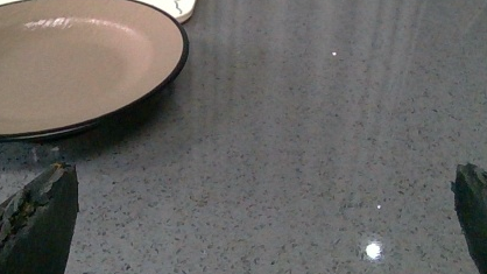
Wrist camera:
- tool tip to the plate near 35,69 along axis (cm): 26.4
- the plate near 35,69 left-right relation to gripper: left
